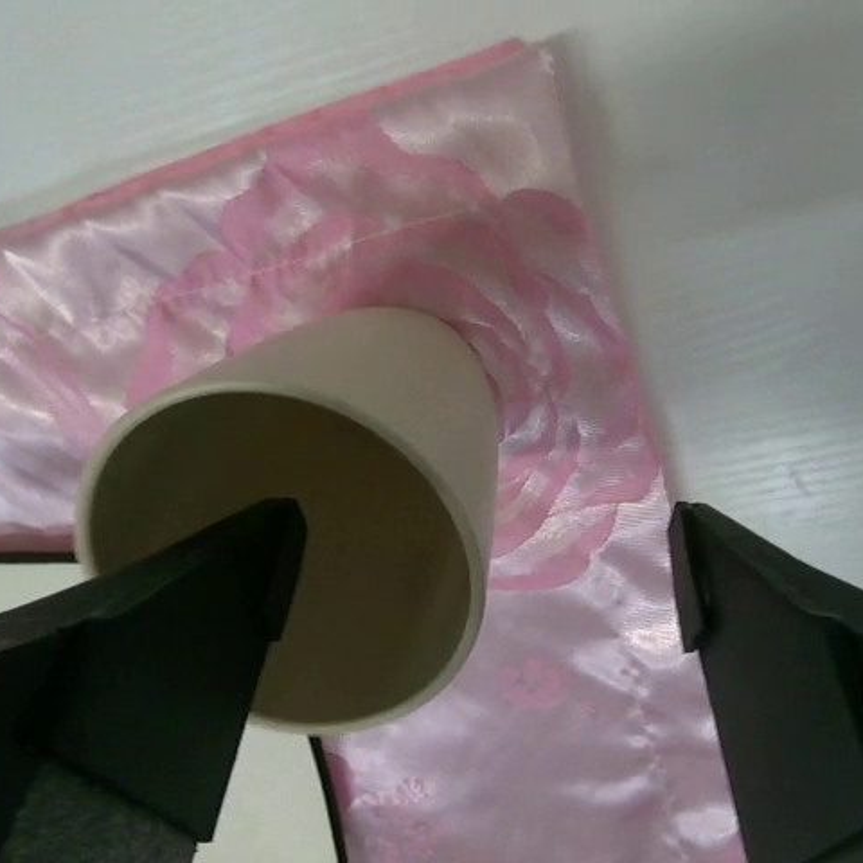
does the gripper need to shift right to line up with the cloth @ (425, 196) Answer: no
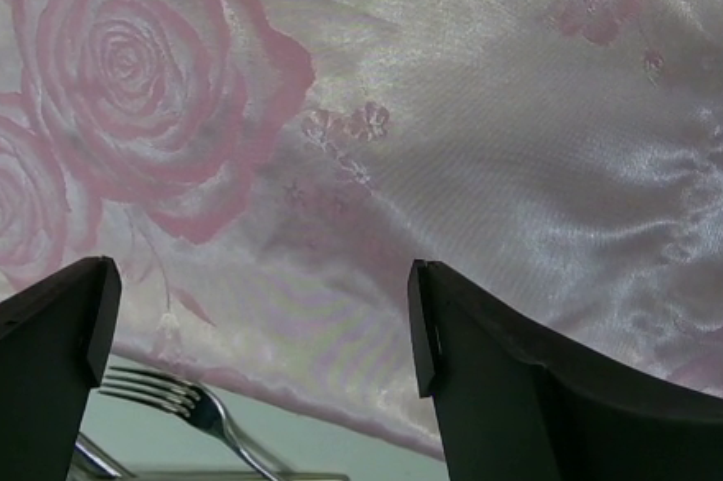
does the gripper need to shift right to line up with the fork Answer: no
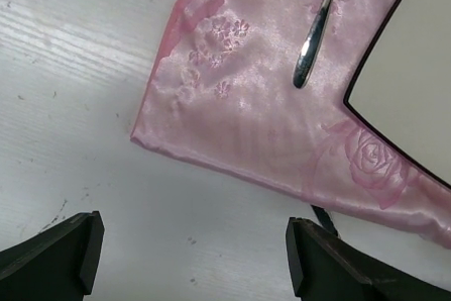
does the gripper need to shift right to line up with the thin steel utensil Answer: yes
